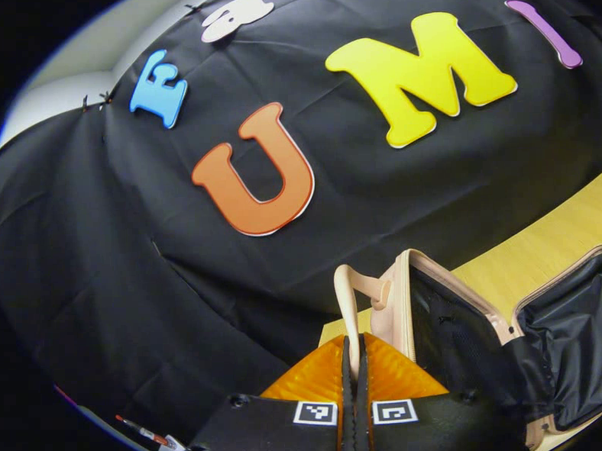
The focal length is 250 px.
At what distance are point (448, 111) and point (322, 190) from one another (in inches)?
11.93

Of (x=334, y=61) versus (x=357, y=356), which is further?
(x=334, y=61)

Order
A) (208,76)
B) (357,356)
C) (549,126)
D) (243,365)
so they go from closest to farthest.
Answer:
(357,356) < (549,126) < (208,76) < (243,365)

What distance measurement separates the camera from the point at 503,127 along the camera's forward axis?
0.303 meters

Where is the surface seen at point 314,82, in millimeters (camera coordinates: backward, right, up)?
(-404, 8, 323)

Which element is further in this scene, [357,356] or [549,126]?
[549,126]

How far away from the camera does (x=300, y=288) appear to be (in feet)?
1.879

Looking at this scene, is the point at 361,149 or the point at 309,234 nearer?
the point at 361,149

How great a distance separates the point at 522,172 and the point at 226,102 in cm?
66.5

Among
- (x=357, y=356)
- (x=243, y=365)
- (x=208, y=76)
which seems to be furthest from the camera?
(x=243, y=365)

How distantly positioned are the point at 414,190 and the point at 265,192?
1.006 feet

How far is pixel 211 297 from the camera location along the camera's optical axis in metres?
0.620

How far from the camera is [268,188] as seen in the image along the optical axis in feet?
1.679

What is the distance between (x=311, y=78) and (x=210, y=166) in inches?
12.45

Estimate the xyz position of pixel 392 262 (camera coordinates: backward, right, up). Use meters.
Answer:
(-0.485, 0.193, -0.092)

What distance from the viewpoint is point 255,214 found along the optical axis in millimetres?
540

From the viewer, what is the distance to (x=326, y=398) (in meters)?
0.071

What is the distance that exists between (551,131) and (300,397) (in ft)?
2.020

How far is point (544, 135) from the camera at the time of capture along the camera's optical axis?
26.7 centimetres

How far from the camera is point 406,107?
0.360m

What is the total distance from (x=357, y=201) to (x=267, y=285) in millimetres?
329

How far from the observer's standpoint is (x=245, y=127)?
482 mm

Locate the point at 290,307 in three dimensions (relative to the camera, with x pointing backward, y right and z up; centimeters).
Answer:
(-61.8, -3.6, -24.7)
